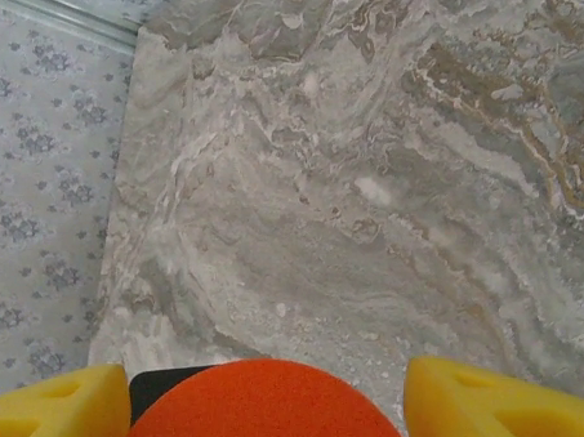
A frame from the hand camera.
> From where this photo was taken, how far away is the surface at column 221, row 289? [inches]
17 in
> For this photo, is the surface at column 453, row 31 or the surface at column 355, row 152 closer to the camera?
The surface at column 453, row 31
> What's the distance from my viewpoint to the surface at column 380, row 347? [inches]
12 in
